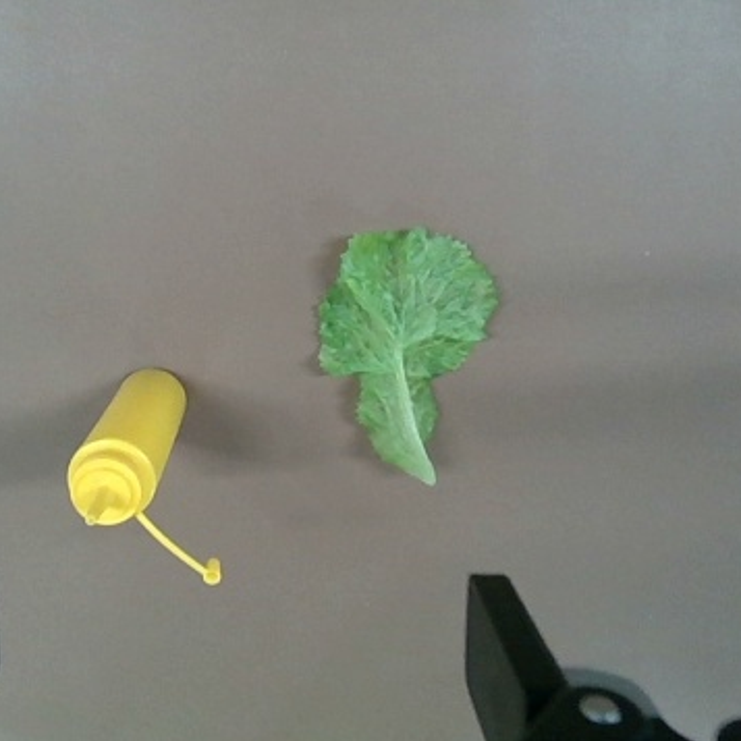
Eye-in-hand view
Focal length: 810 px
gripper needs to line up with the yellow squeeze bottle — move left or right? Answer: left
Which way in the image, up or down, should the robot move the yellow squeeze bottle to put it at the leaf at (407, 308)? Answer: up
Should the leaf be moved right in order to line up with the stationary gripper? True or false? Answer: false
